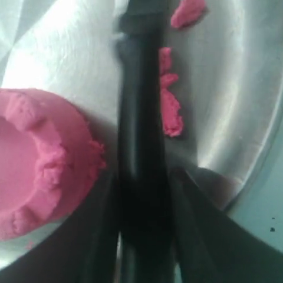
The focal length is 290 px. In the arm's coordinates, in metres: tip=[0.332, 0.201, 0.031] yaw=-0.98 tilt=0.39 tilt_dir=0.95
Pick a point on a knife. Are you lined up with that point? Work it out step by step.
Knife: pixel (141, 118)
Spot straight below the gripper: (135, 203)
Gap right in the picture ≈ 0.002 m
Gap up in the picture ≈ 0.036 m
Picture right, in the arm's axes = (cos(yaw), sin(yaw)) = (cos(-0.98), sin(-0.98)) = (0.557, -0.830)
Picture up, in the arm's axes = (-sin(yaw), cos(yaw)) = (0.830, 0.557)
Move = gap right × picture right + gap up × picture up = 0.002 × (0.557, -0.830) + 0.036 × (0.830, 0.557) = (0.031, 0.018) m
New position = tip + move = (0.332, 0.201) + (0.031, 0.018) = (0.363, 0.219) m
Distance to move = √(0.031² + 0.018²) = 0.036 m
Lined up (within 0.02 m)? 0.036 ≥ 0.02, so no
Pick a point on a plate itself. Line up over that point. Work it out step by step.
Plate itself: pixel (220, 88)
Spot straight below the gripper: (135, 203)
Gap right in the picture ≈ 0.036 m
Gap up in the picture ≈ 0.050 m
Picture right, in the arm's axes = (cos(yaw), sin(yaw)) = (cos(-0.98), sin(-0.98)) = (0.557, -0.830)
Picture up, in the arm's axes = (-sin(yaw), cos(yaw)) = (0.830, 0.557)
Move = gap right × picture right + gap up × picture up = 0.036 × (0.557, -0.830) + 0.050 × (0.830, 0.557) = (0.062, -0.002) m
New position = tip + move = (0.332, 0.201) + (0.062, -0.002) = (0.394, 0.199) m
Distance to move = √(0.062² + (-0.002)²) = 0.062 m
Lined up before moving (within 0.02 m)? 0.062 ≥ 0.02, so no
